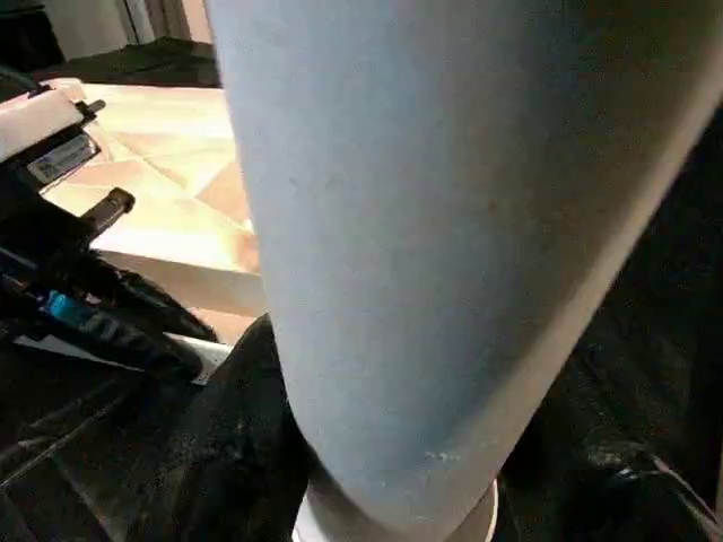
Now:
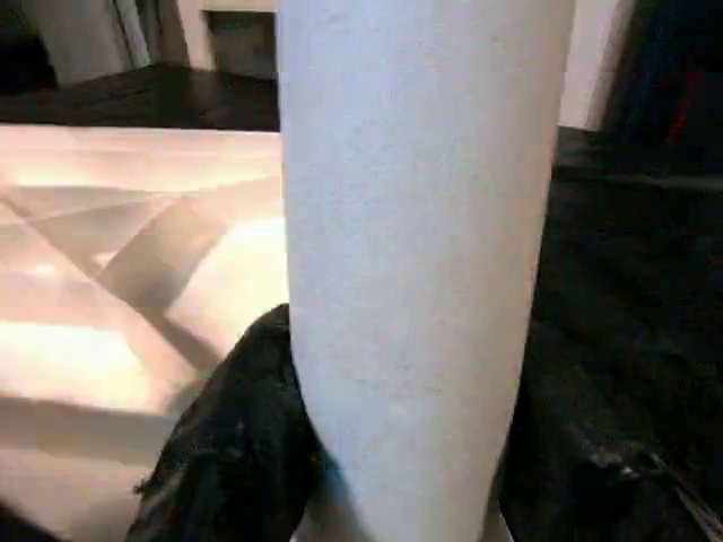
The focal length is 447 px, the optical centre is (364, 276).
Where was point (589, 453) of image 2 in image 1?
on the gripper
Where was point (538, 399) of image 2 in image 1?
on the gripper
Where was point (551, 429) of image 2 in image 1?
on the gripper
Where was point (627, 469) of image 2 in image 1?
on the gripper
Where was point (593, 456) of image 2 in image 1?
on the gripper
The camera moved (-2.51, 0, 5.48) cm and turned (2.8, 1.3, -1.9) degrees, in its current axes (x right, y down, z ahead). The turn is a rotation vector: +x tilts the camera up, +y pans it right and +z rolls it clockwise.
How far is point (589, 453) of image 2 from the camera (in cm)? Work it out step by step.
In image 1: it moves with the camera, so can't triangulate
Estimated depth ≈ 6.2 cm
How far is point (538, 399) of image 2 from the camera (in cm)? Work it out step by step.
In image 1: it moves with the camera, so can't triangulate
Estimated depth ≈ 7.2 cm
